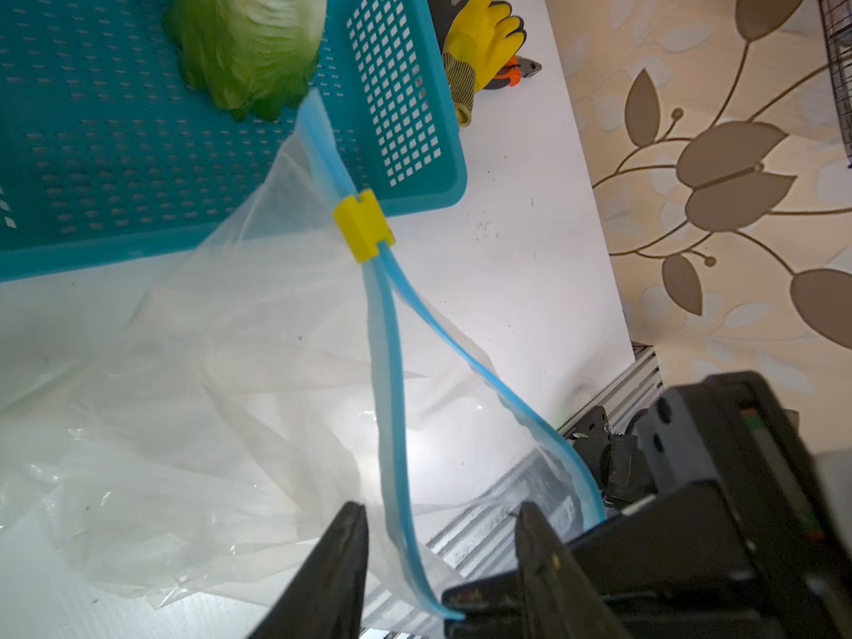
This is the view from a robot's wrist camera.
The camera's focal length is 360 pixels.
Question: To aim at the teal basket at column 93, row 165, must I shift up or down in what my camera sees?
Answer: up

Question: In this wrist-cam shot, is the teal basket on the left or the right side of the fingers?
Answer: left

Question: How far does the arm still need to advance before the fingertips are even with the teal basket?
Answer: approx. 223 millimetres

